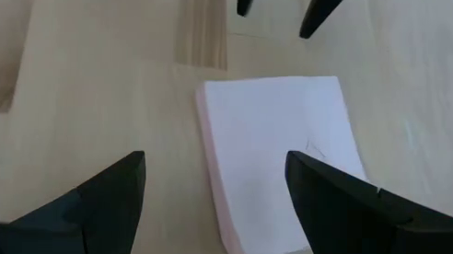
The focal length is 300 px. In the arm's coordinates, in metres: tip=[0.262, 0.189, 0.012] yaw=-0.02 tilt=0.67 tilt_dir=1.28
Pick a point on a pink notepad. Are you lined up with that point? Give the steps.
Pink notepad: at (268, 117)
Spot straight below the gripper: (197, 168)
Offset right in the image: about 0.032 m
Offset up in the image: about 0.024 m
Image right, in the arm's axes = (cos(yaw), sin(yaw)) = (cos(-0.02), sin(-0.02)) = (1.000, -0.020)
Image up, in the arm's axes = (-sin(yaw), cos(yaw)) = (0.020, 1.000)
Move = offset right * image right + offset up * image up = 0.032 * (1.000, -0.020) + 0.024 * (0.020, 1.000) = (0.032, 0.023) m
Target = tip + move = (0.262, 0.189) + (0.032, 0.023) = (0.294, 0.212) m
Length of the move = sqrt(0.032^2 + 0.023^2) = 0.039 m
Lined up (within 0.02 m)? 0.039 >= 0.02, so no
